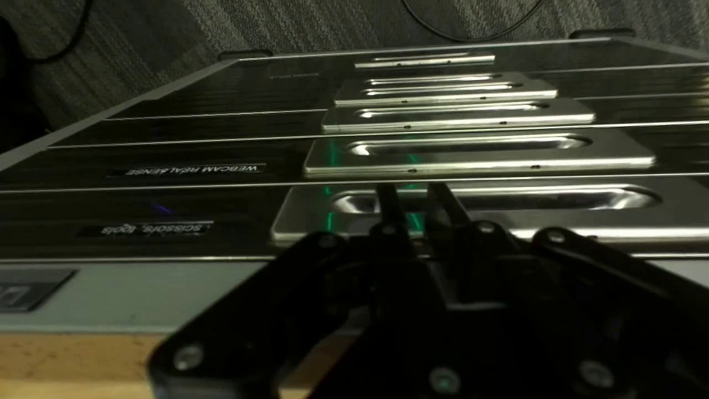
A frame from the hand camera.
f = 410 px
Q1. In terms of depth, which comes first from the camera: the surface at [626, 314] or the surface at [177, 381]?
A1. The surface at [177, 381]

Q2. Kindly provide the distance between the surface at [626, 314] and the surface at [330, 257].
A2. 3.0 inches

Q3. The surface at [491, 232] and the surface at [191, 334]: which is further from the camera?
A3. The surface at [491, 232]

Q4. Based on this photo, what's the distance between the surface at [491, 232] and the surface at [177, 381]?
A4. 3.6 inches

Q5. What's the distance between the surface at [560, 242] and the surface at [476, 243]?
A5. 0.9 inches

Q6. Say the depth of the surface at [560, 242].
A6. 4.6 inches

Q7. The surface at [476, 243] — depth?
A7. 4.6 inches

